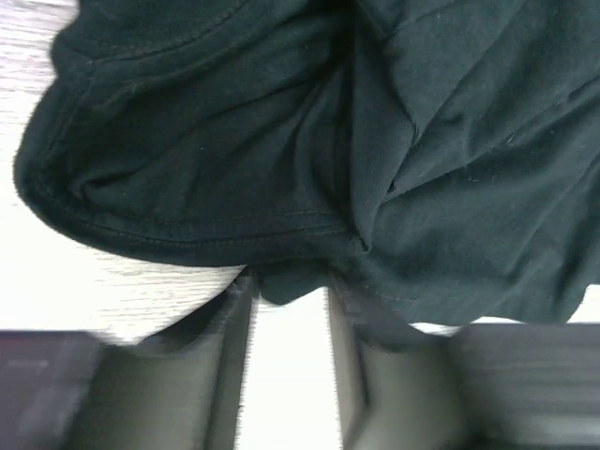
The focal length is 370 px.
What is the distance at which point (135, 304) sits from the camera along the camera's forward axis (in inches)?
5.71

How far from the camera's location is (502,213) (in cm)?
17.3

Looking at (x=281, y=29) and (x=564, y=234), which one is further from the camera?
(x=564, y=234)

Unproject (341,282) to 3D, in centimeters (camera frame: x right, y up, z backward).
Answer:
(1.3, -1.8, -11.9)

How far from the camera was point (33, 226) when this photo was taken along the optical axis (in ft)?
0.42

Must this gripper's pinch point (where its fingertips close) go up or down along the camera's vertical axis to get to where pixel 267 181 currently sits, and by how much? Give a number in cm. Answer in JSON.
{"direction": "up", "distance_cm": 3.5}

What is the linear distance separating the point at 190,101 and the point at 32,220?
7.0 centimetres

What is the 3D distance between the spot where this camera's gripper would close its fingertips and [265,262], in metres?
0.01

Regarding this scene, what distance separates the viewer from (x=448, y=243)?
16.9 centimetres

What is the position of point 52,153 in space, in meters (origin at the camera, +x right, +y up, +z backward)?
(-0.079, 0.023, -0.116)

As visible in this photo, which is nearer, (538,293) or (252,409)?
(252,409)

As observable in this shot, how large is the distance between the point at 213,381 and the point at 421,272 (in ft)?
0.38

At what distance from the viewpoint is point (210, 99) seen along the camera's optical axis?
0.12m

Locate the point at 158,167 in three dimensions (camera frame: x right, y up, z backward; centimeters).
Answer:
(-4.9, 2.0, -12.6)

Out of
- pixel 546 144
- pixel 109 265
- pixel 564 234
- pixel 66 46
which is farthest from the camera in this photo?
pixel 564 234

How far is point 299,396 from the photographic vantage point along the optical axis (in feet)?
0.58

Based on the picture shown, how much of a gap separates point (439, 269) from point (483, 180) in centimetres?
4.4

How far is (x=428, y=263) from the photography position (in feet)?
0.55

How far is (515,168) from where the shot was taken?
0.539 ft

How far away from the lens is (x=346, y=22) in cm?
12.3

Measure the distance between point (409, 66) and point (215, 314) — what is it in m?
0.10

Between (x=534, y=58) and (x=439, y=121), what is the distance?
0.05 metres

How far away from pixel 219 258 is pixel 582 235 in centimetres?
18.6

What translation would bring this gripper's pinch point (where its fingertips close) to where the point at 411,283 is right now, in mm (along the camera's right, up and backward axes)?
(53, -7, -15)

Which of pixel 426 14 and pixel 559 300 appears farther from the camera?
pixel 559 300

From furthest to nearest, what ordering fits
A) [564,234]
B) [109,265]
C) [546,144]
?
1. [564,234]
2. [546,144]
3. [109,265]

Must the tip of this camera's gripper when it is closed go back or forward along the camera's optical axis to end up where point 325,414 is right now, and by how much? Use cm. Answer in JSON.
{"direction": "forward", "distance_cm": 3.6}
